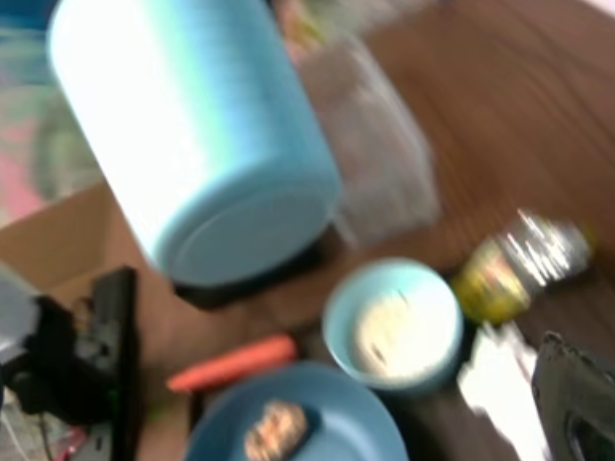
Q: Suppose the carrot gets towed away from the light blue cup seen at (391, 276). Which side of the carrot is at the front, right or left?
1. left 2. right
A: 1. left
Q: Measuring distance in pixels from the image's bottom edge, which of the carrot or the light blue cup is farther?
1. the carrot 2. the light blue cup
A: 2. the light blue cup
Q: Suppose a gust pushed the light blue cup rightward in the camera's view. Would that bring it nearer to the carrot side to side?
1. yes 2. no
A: 2. no
